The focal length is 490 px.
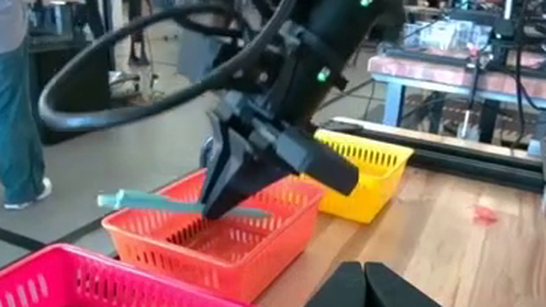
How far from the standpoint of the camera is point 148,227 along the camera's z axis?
1.246ft

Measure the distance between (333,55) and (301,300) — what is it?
179 mm

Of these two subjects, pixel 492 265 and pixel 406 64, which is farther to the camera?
pixel 406 64

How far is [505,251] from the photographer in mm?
435

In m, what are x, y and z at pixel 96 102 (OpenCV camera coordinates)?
(-1.155, -0.328, 3.427)

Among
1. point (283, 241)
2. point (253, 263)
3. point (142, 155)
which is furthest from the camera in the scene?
point (142, 155)

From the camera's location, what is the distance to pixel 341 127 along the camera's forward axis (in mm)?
753

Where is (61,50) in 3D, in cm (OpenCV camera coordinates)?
(-126.6, -61.0, 318.3)

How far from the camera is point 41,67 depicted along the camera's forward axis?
3.087m

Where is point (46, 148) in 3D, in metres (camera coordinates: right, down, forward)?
(-1.350, -0.017, 3.113)

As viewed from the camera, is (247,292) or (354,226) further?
(354,226)

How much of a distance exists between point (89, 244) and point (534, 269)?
6.365ft

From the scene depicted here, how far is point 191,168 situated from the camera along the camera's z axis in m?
2.893

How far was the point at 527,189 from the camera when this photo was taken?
1.916 ft

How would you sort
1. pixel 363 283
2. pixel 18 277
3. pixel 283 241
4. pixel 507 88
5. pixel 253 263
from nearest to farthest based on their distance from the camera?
pixel 363 283 → pixel 18 277 → pixel 253 263 → pixel 283 241 → pixel 507 88

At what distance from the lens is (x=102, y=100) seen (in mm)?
3473

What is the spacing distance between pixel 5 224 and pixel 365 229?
2162 millimetres

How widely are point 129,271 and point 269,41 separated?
156mm

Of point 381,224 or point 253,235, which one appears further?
point 381,224

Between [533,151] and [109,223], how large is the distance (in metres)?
0.599

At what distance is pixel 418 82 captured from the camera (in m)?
1.621

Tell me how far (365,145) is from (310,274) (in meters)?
0.216

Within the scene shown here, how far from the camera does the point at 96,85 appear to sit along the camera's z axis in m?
3.403
